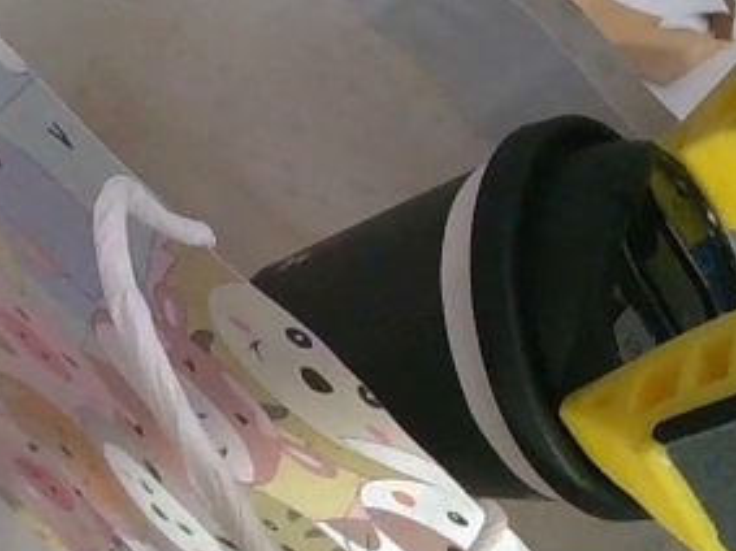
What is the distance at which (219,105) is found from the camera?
0.343 metres

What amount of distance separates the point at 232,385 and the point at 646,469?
83 mm

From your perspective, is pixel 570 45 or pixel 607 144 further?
pixel 570 45

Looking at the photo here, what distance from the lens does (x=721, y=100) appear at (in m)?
0.237

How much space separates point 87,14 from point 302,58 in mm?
70

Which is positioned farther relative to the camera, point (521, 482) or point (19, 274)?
point (19, 274)

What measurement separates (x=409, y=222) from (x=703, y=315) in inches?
2.56

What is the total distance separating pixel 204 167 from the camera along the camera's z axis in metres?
0.375

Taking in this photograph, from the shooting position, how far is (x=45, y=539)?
40.3cm

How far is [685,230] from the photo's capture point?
0.226m

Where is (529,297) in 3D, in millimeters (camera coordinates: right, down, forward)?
(31, 4, 201)

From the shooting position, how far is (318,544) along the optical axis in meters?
0.244

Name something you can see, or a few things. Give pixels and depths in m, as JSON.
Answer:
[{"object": "takeout coffee", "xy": [440, 310], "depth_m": 0.211}]

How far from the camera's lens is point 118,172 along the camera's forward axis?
177 mm

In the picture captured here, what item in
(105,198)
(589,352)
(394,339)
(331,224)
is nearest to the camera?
(105,198)

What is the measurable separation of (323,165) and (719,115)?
0.138 m

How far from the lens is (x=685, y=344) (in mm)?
183

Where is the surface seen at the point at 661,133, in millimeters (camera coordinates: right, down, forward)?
(72, -35, 260)
